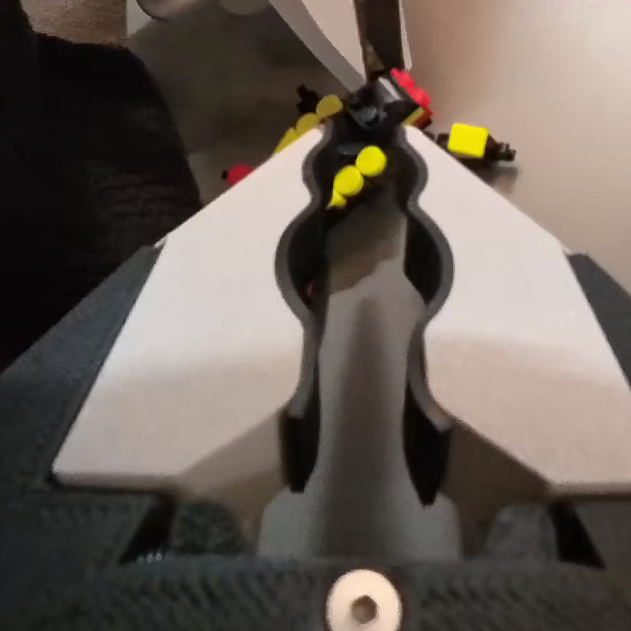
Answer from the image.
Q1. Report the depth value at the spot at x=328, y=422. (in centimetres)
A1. 17.4cm

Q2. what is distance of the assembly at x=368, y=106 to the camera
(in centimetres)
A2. 15.6cm

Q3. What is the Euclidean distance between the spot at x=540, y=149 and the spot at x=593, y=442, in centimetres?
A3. 11.2cm

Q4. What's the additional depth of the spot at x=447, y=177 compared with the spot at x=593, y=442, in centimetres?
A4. 3.7cm

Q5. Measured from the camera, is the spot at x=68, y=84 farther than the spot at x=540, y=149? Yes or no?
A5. yes

